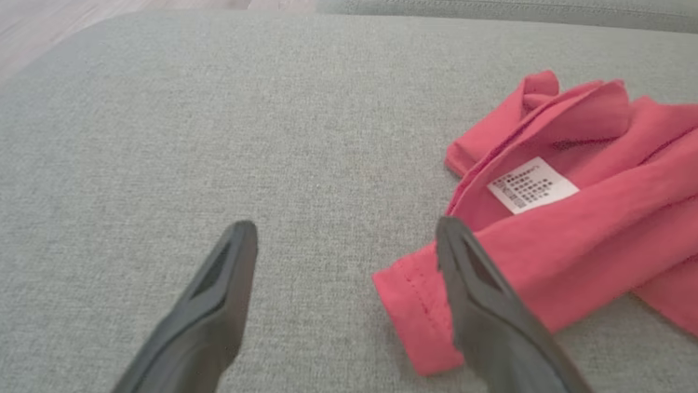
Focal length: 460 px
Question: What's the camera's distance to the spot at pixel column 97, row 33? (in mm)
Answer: about 375 mm

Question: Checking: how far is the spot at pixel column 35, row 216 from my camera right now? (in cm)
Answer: about 20.6 cm

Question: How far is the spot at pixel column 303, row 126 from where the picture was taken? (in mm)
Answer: about 256 mm

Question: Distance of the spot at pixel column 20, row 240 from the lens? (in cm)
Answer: about 19.7 cm

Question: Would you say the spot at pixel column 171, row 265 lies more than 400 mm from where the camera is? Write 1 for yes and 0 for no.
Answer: 0

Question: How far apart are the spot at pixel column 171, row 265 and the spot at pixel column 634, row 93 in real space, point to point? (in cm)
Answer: about 29.0 cm

